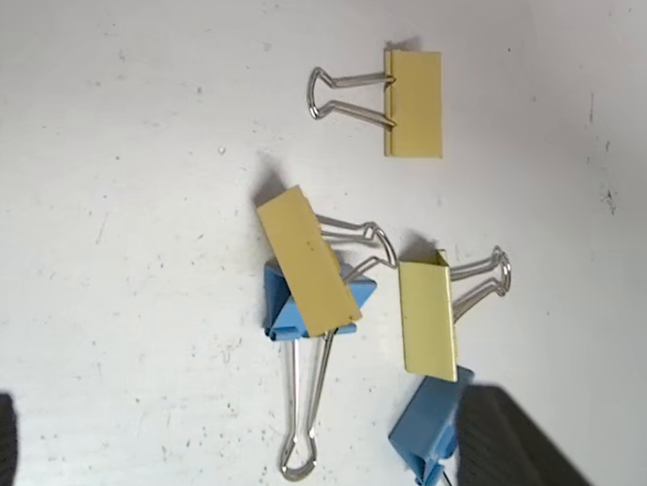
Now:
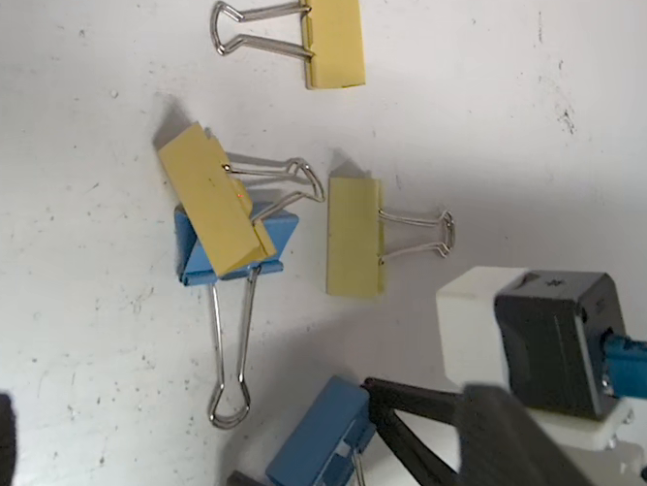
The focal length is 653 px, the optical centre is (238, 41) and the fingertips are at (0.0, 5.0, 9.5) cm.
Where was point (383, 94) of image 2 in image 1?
[449, 165]
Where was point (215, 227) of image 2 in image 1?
[311, 290]
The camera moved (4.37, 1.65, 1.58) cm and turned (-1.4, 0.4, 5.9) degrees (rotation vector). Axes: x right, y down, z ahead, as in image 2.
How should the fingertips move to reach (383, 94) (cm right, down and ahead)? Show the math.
Same point in image 1: (449, 165)
Lens distortion: small
With the camera's turn undone = (449, 165) rotated by (1.4, -0.4, -5.9) degrees = (454, 126)
Shift in x = 454 − 383 = 71 px
Pixels from centre = 454 − 238 = 216 px
Depth = (focal length × move right − pixels from centre × move ahead) / shift = (653 × 4.37 − 216 × 1.58) / 71 = (2853.61 − 341.28) / 71 = 2512.33 / 71 = 35.4 cm
Right of the camera ≈ 7.9 cm
Down from the camera ≈ 2.7 cm
Offset = (right, down, depth) − fingertips = (7.9, 2.7, 35.4) − (0.0, 5.0, 9.5) = (7.9, -2.3, 25.9) cm
Would closing now pinch that exact spot? no
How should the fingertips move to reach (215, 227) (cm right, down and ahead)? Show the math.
Same point in image 1: (311, 290)
Lens distortion: small
With the camera's turn undone = (311, 290) rotated by (1.4, -0.4, -5.9) degrees = (330, 263)
Shift in x = 330 − 215 = 115 px
Pixels from centre = 330 − 238 = 92 px
Depth = (focal length × move right − pixels from centre × move ahead) / shift = (653 × 4.37 − 92 × 1.58) / 115 = (2853.61 − 145.36) / 115 = 2708.25 / 115 = 23.6 cm
Right of the camera ≈ -0.8 cm
Down from the camera ≈ 6.2 cm
Offset = (right, down, depth) − fingertips = (-0.8, 6.2, 23.6) − (0.0, 5.0, 9.5) = (-0.8, 1.2, 14.1) cm
Would closing now pinch that exact spot? no
